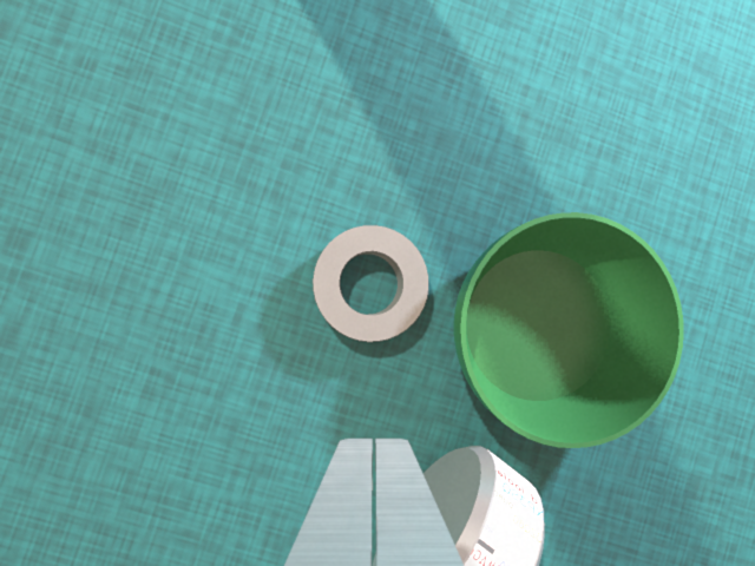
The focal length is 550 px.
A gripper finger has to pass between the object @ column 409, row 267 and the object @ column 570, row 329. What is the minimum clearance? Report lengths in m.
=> 0.015
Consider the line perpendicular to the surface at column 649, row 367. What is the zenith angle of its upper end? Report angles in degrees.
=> 80
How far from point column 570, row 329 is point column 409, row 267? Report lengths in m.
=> 0.098
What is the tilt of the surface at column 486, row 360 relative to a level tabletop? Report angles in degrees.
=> 0
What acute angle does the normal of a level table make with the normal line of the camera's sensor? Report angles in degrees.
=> 7
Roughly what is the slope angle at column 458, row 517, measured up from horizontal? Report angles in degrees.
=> 90
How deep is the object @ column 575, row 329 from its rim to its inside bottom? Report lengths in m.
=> 0.040
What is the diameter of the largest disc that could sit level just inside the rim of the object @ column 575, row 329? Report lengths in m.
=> 0.105
